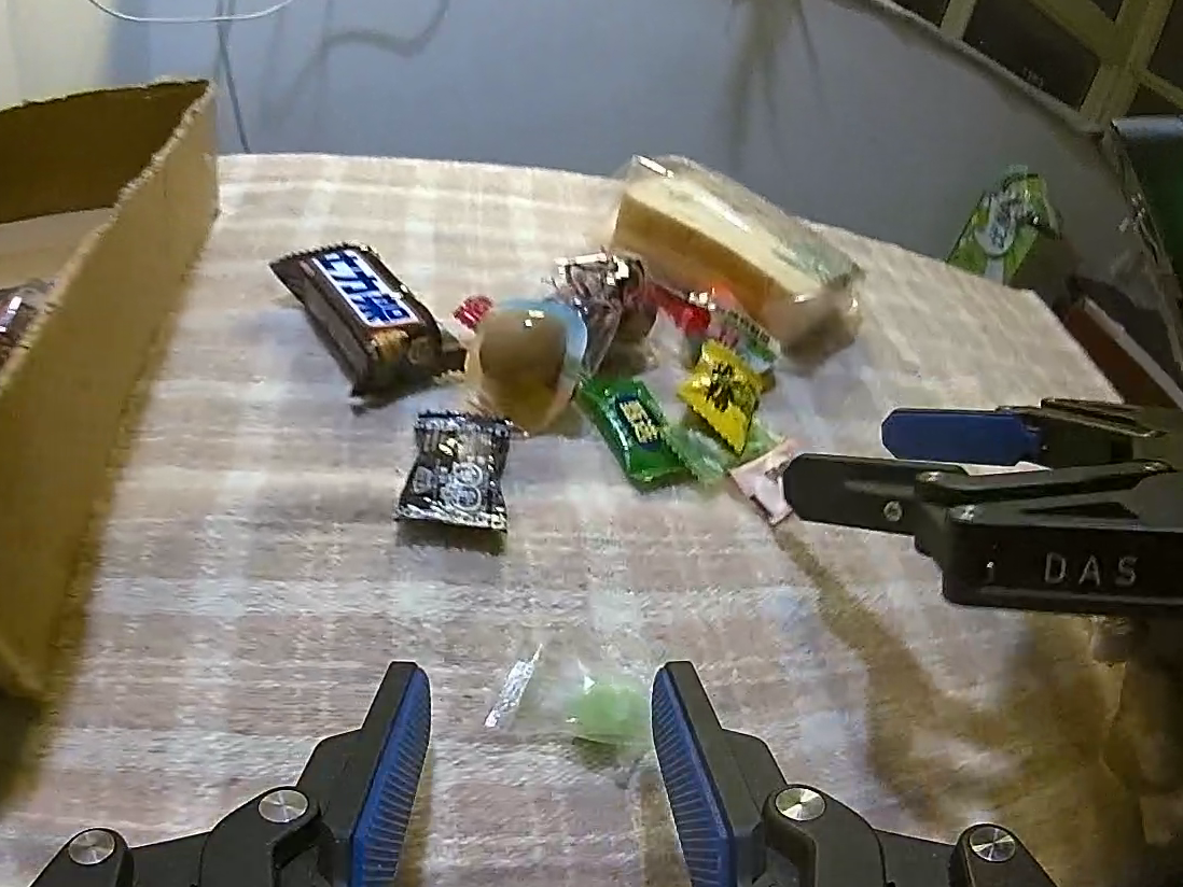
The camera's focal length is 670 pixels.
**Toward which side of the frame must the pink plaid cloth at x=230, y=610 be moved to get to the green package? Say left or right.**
right

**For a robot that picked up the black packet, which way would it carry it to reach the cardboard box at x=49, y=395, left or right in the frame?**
left

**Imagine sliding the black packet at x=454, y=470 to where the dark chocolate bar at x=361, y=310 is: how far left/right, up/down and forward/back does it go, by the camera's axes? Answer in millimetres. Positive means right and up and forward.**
[-33, 52, 23]

